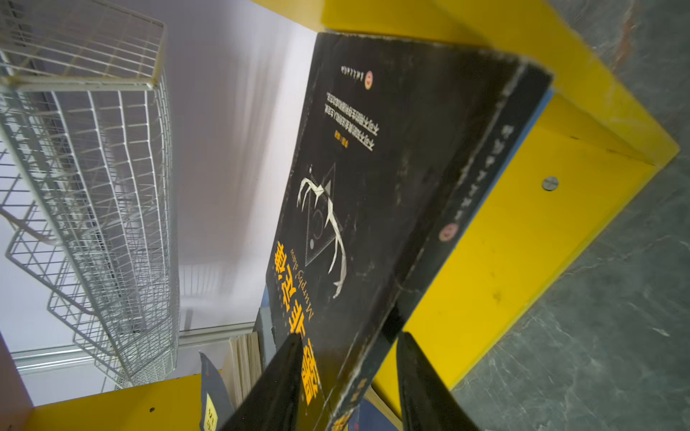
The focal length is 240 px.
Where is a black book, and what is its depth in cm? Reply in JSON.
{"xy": [420, 115], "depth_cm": 7.7}
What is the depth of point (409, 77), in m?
0.082
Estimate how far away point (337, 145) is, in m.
0.126
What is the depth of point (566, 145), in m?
0.163
